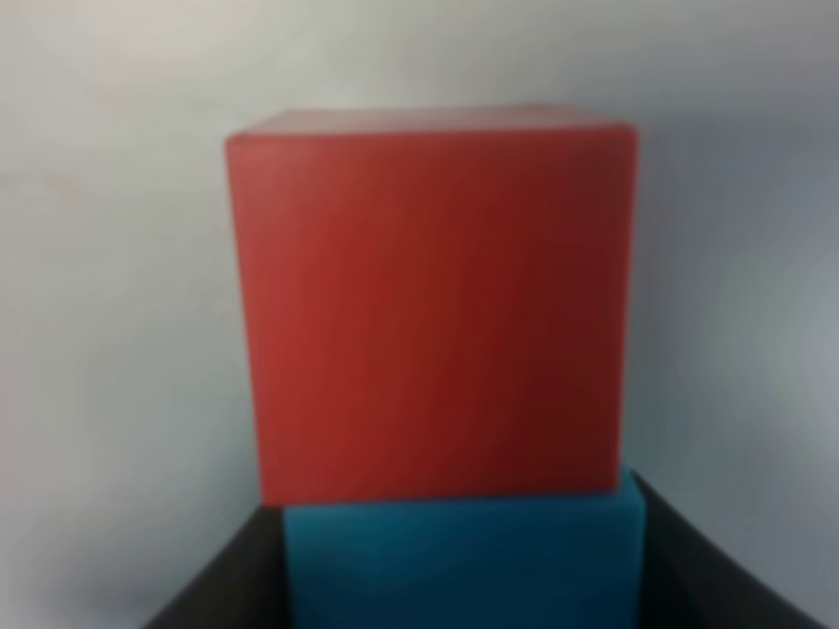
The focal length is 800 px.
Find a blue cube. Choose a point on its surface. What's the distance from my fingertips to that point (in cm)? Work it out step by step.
Where the fingertips would meet: pixel (438, 514), depth ≈ 12.0 cm
Blue cube: pixel (534, 562), depth ≈ 10.0 cm
Forward = object depth - fingertip depth = 10.0 - 12.0 = -2.0 cm
Right of the fingertips ≈ 1.1 cm
Down from the fingertips ≈ 0.1 cm
Straight-line distance = sqrt(forward^2 + right^2 + down^2) = sqrt((-2.0)^2 + 1.1^2 + 0.1^2) = 2.3 cm
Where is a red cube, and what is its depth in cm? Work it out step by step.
Location: (435, 256)
Edge pixels: (246, 310), (625, 294)
Span in the image = sqrt((625 - 246)^2 + (310 - 294)^2) = 379 px
Physical span ≈ 4.3 cm
Depth = focal length * physical span / span in the image = 800 * 4.3 / 379 = 9.1 cm
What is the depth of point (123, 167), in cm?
12.0
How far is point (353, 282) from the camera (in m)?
0.09
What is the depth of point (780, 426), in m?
0.14
